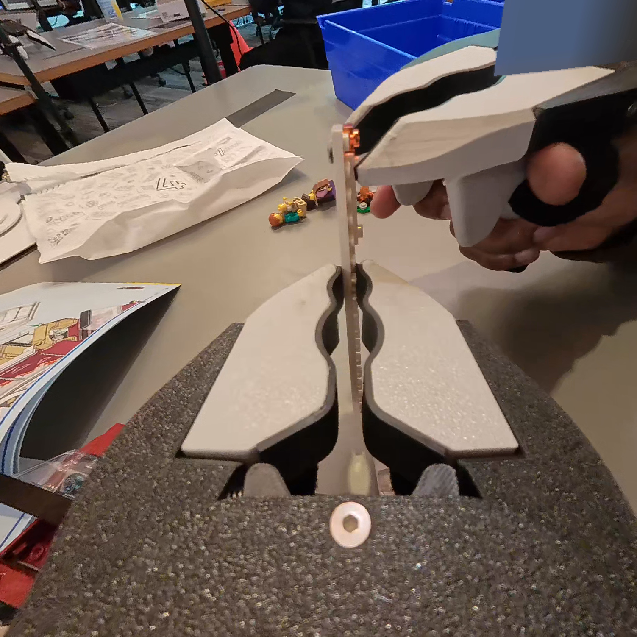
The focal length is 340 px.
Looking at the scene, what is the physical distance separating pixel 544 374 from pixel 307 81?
624 mm

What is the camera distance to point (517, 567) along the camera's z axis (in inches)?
1.79

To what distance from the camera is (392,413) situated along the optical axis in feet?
0.232

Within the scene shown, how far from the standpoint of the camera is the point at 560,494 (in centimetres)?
5.5

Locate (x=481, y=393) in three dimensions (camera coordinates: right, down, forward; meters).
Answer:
(0.036, 0.016, 0.072)

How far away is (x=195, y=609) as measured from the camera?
0.047 metres

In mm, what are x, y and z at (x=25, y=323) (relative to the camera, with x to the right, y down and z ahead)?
(-182, 0, 238)

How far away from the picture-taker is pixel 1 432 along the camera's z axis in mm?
177

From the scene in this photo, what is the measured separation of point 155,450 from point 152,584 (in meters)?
0.024

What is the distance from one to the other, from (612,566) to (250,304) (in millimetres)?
244

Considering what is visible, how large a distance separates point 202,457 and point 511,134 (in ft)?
0.388

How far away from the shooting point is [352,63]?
1.344 feet

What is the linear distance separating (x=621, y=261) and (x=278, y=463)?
302mm

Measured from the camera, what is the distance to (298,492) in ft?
0.598

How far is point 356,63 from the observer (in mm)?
399

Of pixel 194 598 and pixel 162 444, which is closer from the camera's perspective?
pixel 194 598

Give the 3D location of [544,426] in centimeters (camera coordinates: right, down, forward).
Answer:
(4.5, 2.1, 6.5)

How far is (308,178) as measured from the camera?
0.374m

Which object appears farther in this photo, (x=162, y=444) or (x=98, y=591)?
(x=162, y=444)

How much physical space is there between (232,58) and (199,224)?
2.534 m
